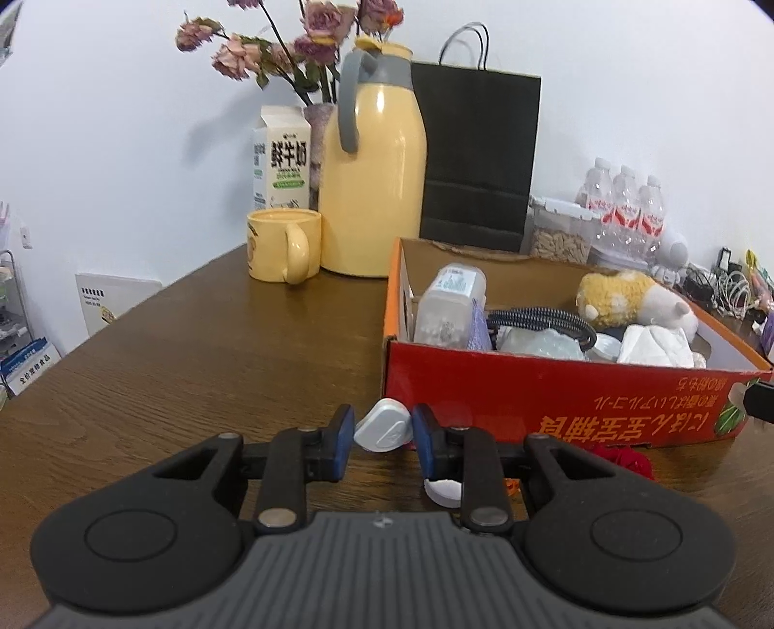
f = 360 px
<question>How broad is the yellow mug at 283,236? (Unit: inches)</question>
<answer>3.5</answer>
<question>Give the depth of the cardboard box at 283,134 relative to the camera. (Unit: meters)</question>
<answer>0.464</answer>
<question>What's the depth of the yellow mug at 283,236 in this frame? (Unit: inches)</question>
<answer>15.3</answer>
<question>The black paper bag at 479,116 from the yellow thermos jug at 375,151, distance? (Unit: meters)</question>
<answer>0.213</answer>
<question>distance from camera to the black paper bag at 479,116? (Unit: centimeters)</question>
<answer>47.7</answer>
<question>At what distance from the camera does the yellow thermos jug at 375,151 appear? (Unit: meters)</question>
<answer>0.391</answer>
